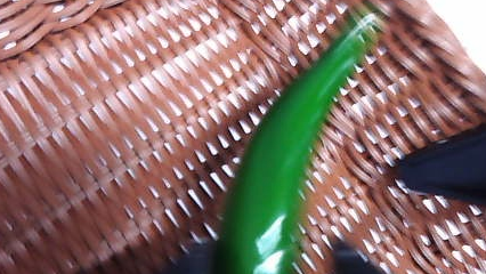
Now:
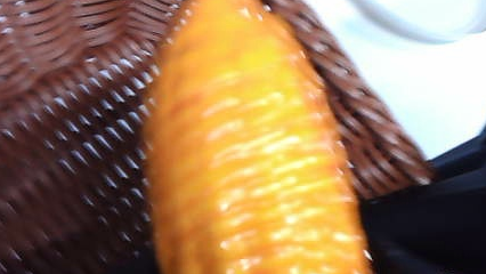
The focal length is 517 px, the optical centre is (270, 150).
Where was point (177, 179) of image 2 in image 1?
moved
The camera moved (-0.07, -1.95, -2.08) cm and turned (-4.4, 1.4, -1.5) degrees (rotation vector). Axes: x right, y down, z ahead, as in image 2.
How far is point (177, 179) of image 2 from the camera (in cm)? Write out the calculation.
Same point in image 1: it moved, so can't triangulate
Depth by eye ≈ 11.3 cm
